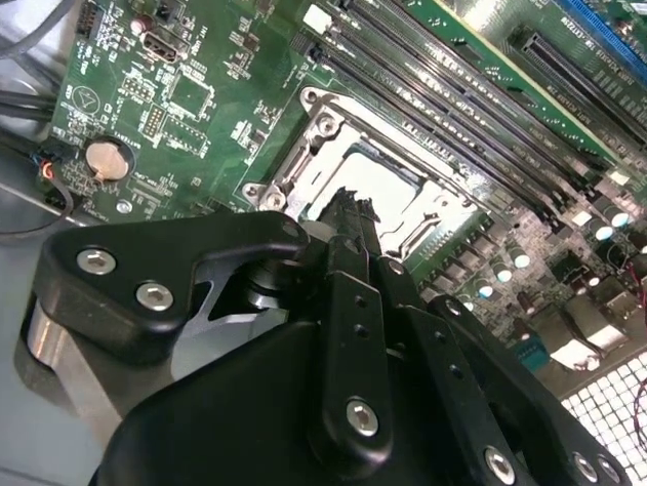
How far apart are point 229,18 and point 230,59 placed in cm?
1.6

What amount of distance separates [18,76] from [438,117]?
20.1 centimetres

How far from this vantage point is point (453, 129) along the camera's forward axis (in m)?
0.185

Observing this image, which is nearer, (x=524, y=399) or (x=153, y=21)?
(x=524, y=399)

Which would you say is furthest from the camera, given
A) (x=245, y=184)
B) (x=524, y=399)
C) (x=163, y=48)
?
(x=245, y=184)

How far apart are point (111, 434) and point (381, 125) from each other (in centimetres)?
15.8

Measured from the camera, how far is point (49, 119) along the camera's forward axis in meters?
0.198

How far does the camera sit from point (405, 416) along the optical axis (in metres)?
0.075

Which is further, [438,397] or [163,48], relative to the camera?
[163,48]

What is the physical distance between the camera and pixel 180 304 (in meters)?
0.071

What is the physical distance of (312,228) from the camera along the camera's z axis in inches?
5.21

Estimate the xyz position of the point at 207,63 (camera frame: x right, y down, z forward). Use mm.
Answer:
(-50, -77, 172)

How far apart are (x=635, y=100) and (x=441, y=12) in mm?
106

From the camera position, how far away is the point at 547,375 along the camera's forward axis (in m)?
0.249

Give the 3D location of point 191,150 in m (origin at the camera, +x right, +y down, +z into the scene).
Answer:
(-0.064, -0.045, 0.195)

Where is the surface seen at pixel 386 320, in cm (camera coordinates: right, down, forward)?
(1.6, 2.0, 10.6)

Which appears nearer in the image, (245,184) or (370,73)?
(370,73)

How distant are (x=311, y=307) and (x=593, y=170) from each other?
160mm

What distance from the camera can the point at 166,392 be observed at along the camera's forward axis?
0.199ft

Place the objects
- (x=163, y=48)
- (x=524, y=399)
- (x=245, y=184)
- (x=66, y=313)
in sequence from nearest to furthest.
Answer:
(x=66, y=313)
(x=524, y=399)
(x=163, y=48)
(x=245, y=184)

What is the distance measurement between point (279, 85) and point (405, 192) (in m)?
0.076

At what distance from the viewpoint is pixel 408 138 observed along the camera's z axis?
187 mm

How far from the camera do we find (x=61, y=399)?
0.249ft
